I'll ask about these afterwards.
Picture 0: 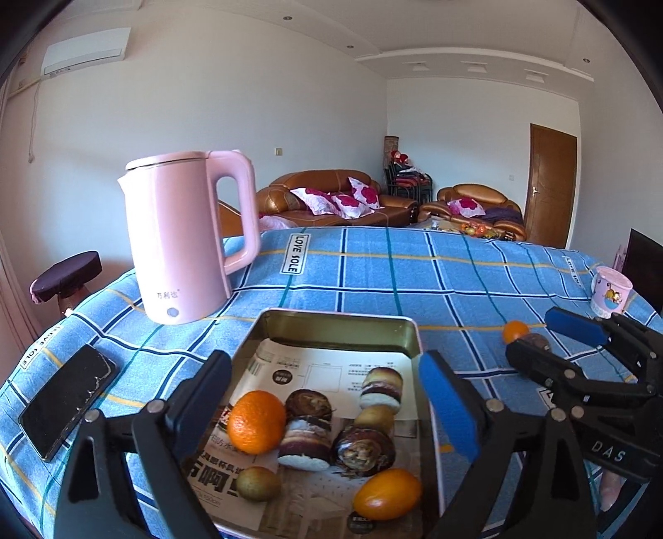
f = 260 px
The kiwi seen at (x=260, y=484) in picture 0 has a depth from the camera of 4 inches.
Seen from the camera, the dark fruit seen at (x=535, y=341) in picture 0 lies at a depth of 7 inches.
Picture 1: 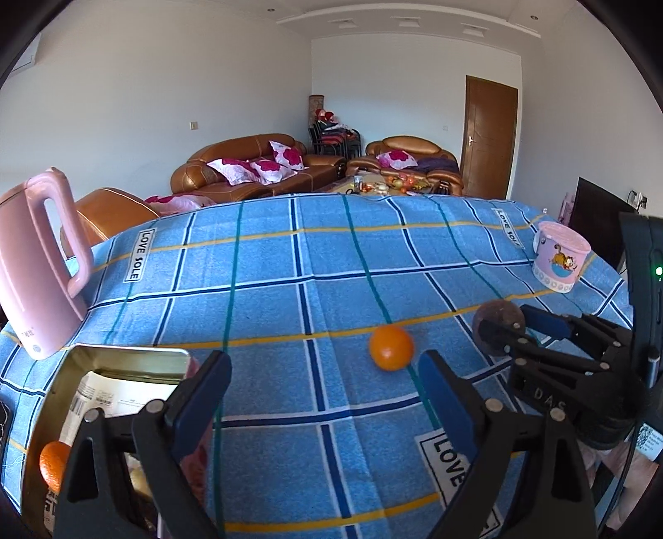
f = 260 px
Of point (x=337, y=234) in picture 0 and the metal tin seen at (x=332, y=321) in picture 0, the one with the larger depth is point (x=337, y=234) in picture 0.
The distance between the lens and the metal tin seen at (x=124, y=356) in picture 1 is 6 inches.
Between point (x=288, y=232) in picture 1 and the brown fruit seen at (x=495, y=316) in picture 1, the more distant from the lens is point (x=288, y=232) in picture 1.
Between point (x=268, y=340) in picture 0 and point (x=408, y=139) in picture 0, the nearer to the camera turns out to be point (x=268, y=340) in picture 0.
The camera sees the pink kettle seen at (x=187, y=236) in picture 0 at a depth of 11 inches.
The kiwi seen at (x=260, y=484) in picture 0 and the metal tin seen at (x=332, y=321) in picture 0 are 6 inches apart.
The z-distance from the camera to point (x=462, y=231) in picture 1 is 14 inches.
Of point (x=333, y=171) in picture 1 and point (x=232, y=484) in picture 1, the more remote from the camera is point (x=333, y=171) in picture 1.
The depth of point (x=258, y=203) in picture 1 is 14 inches.
